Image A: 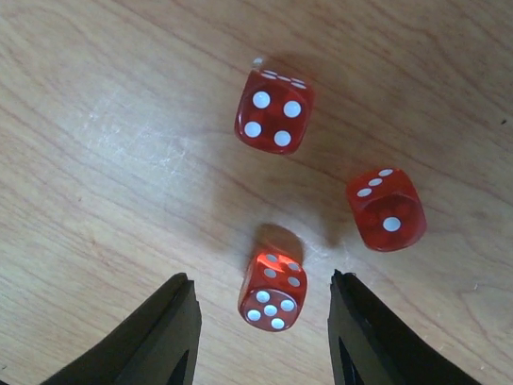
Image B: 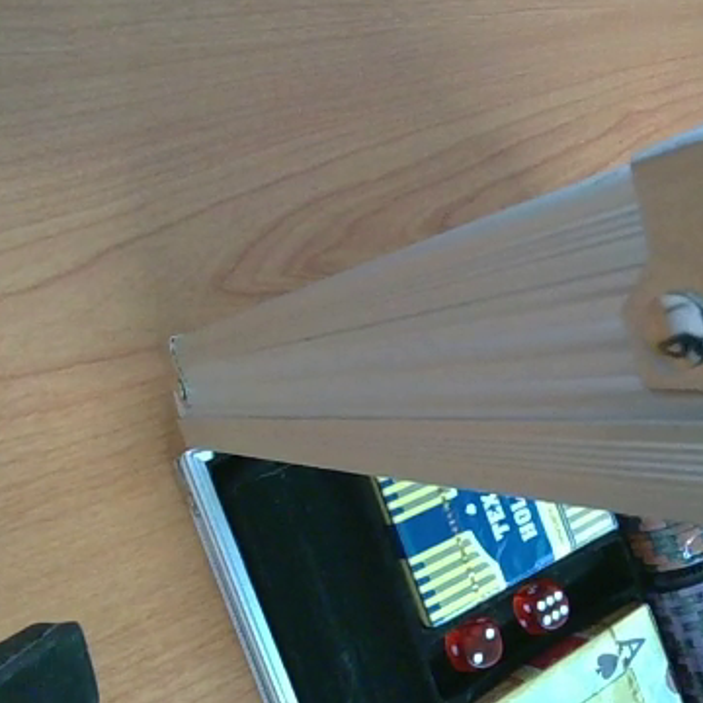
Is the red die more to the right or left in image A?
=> Right.
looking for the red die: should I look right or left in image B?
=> Right.
